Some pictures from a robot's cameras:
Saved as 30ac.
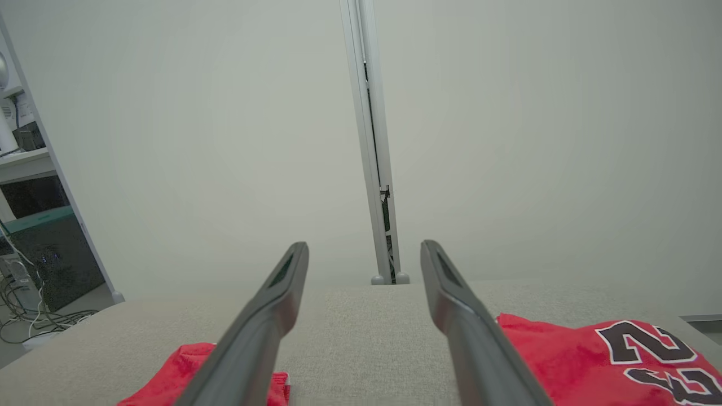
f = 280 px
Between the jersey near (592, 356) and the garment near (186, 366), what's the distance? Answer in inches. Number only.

15.7

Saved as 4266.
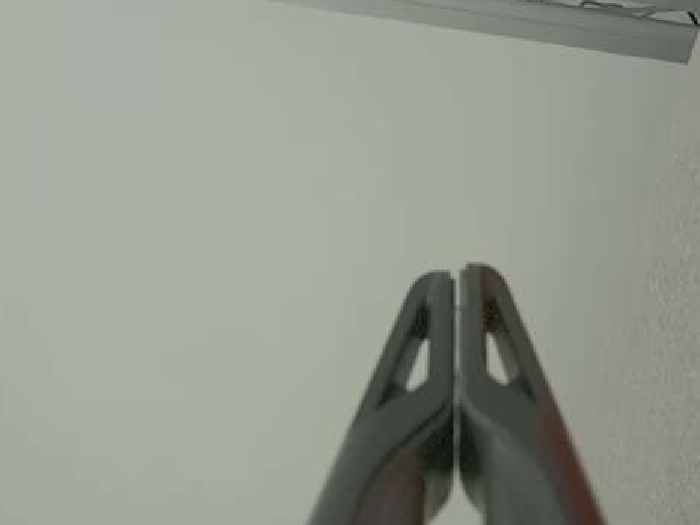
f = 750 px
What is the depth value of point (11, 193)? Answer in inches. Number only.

30.9

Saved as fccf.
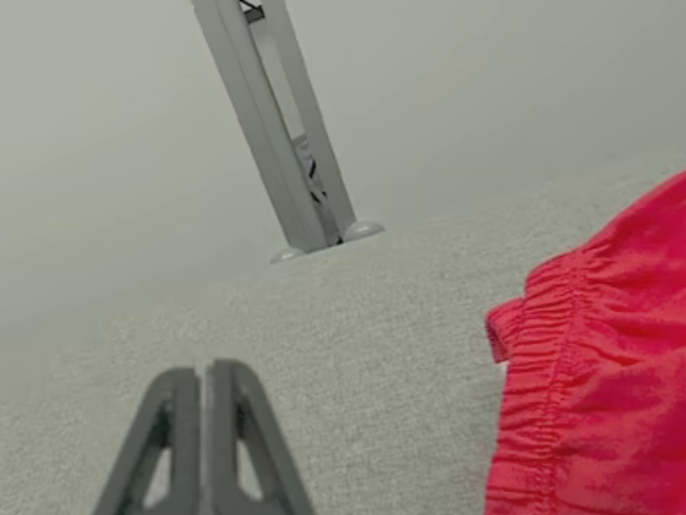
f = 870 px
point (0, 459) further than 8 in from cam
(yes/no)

Yes.

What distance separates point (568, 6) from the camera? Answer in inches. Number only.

26.5

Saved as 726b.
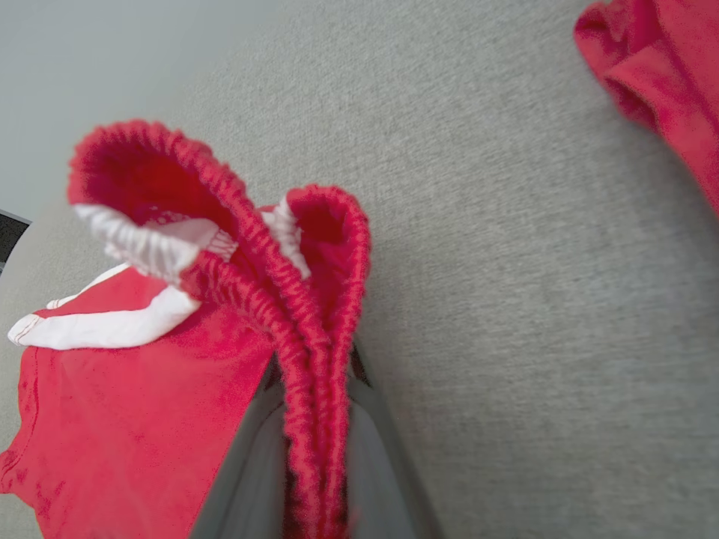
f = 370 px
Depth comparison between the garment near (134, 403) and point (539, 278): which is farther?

garment near (134, 403)

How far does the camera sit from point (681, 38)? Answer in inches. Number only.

3.4

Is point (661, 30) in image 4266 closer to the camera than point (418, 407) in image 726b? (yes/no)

No.

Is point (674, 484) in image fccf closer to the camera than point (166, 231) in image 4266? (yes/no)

Yes.

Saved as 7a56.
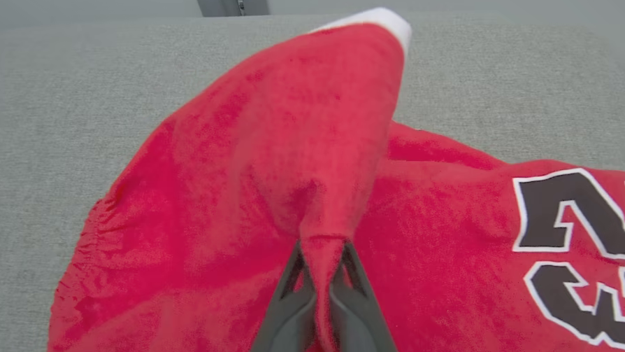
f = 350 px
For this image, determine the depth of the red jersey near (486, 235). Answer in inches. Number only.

6.2

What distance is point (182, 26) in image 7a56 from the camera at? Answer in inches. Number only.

11.8

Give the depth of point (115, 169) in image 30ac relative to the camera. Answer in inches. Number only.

30.2

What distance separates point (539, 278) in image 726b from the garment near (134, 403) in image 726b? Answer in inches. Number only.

6.9

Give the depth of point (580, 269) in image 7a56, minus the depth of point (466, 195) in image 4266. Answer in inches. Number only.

-22.5

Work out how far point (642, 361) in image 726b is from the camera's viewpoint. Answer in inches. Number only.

3.7

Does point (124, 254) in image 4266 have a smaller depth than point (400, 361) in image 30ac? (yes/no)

No.

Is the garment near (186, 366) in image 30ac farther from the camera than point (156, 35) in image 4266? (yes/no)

No.

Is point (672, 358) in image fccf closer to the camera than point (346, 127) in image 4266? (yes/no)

Yes.

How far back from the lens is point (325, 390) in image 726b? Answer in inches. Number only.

3.0

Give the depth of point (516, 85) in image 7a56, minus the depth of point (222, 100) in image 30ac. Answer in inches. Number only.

-16.4

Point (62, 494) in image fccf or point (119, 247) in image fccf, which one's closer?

point (62, 494) in image fccf

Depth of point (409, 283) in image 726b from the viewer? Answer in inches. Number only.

4.9

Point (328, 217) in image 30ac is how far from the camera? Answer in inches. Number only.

28.9

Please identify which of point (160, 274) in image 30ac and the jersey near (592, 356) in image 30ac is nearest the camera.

jersey near (592, 356) in image 30ac

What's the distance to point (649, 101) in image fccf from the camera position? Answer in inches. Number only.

28.1

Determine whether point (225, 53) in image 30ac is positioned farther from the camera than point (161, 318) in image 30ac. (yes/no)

Yes.

